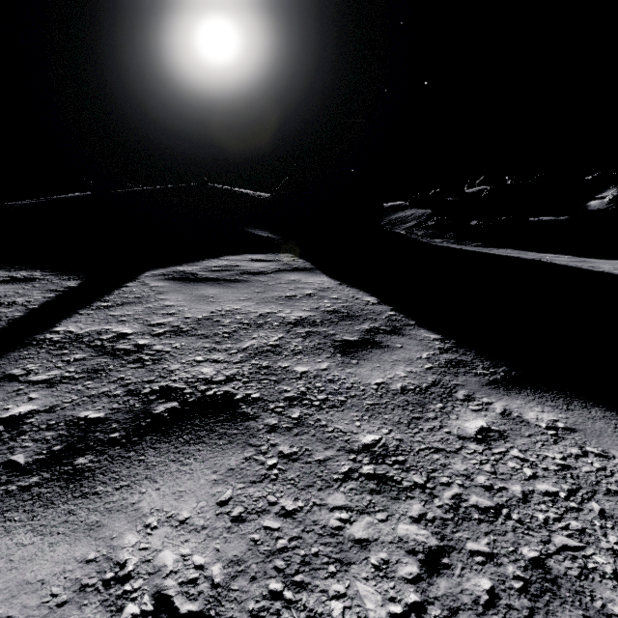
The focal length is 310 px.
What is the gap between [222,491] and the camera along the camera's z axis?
3.89 ft

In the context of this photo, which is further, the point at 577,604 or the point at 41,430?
the point at 41,430

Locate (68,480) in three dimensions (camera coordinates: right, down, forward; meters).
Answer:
(-0.94, 0.67, 1.21)

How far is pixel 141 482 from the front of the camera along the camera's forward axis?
121cm

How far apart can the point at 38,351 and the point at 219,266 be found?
337cm

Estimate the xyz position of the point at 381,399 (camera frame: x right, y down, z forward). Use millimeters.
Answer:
(424, 525, 1798)

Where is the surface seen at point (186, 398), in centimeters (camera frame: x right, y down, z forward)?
(-69, 50, 174)

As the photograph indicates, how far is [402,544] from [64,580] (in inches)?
40.2

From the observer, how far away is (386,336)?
8.79 ft

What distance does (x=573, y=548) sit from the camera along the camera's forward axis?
1.01 metres

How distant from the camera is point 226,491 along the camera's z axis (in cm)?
119

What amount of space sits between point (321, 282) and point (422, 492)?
3.48m

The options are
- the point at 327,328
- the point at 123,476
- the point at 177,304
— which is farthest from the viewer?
the point at 177,304

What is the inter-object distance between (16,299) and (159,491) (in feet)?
11.1

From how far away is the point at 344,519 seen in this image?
1.09 metres

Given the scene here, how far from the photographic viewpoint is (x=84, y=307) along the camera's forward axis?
3102 mm

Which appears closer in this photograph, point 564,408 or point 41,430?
point 41,430

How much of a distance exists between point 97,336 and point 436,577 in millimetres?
2653

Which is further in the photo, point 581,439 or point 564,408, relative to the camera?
point 564,408

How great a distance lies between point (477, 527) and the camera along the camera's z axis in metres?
1.07

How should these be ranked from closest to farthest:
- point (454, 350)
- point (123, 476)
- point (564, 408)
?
point (123, 476) → point (564, 408) → point (454, 350)

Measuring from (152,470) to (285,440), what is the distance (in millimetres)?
566

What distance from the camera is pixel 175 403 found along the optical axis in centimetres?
170
